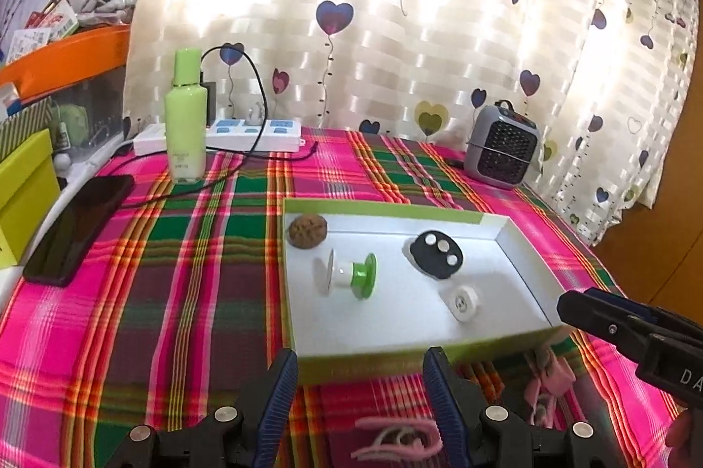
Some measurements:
(1) The small brown ball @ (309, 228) is where the pale green plastic bottle has to end up. Which way does it move, left or right?
Solution: Right
(2) The small brown ball is the goal: which vertical direction on screen gets the pale green plastic bottle there?
Solution: Down
(3) Quick check: is the small brown ball too wide for fingers that open to 0.8 in? Answer yes or no.
Solution: Yes
